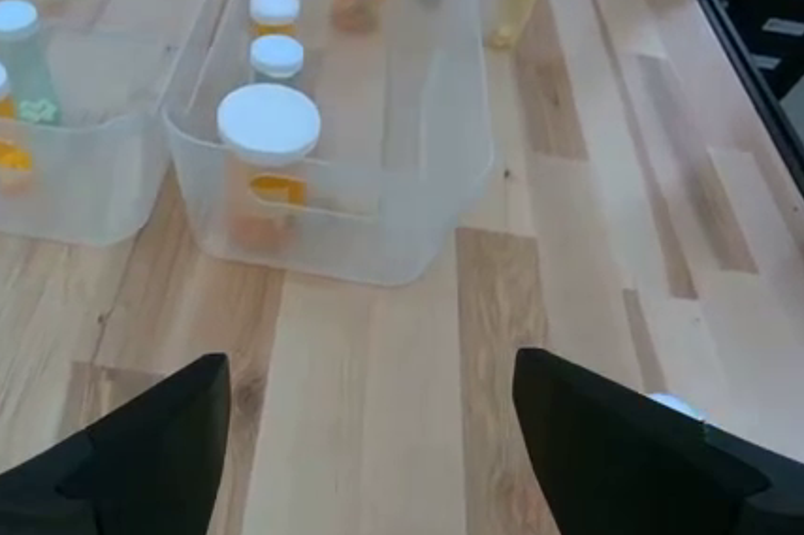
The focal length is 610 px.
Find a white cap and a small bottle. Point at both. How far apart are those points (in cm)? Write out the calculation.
White cap: pixel (266, 115), depth ≈ 26.8 cm
Small bottle: pixel (12, 27), depth ≈ 29.3 cm
Gap in the image plane ≈ 13.5 cm
Depth gap = 29.3 - 26.8 = 2.5 cm
Distance = sqrt(gap in the image plane^2 + depth gap^2) = sqrt(13.5^2 + 2.5^2) = 13.7 cm
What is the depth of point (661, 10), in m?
0.52
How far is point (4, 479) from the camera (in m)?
0.06
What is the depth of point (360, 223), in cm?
26.8
